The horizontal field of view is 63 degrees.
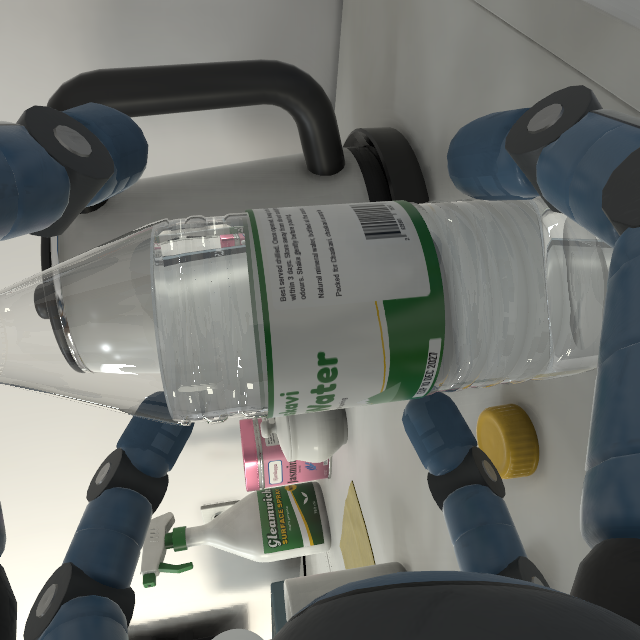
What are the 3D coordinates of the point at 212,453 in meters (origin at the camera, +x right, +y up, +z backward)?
(-0.180, -0.223, -0.873)

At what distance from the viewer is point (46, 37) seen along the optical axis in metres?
0.416

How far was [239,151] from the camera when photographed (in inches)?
20.23

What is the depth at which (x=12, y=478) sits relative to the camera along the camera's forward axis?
813 mm

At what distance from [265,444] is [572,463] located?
0.524m

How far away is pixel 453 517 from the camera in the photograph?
0.569ft

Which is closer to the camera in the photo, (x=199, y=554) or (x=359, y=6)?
(x=359, y=6)

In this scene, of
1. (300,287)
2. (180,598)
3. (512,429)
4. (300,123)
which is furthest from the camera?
(180,598)

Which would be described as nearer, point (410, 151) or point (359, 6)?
point (410, 151)

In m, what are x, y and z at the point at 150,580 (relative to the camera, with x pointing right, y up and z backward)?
(-0.232, -0.356, -0.715)

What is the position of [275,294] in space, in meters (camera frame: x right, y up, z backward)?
(-0.011, 0.007, -0.134)

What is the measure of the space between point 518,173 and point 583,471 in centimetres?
12.3

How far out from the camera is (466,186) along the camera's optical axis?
138 mm

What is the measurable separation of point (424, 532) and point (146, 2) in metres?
0.453

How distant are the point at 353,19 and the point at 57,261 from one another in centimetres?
29.3

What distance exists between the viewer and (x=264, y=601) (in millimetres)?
1424

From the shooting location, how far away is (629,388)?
0.204 feet

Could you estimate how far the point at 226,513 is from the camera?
0.779m

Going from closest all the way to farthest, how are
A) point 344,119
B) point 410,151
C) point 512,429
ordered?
point 512,429, point 410,151, point 344,119

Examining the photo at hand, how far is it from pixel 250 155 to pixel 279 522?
1.701 feet

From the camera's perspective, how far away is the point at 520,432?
21.6 cm

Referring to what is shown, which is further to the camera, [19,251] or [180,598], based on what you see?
[180,598]

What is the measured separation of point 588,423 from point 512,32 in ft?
0.500
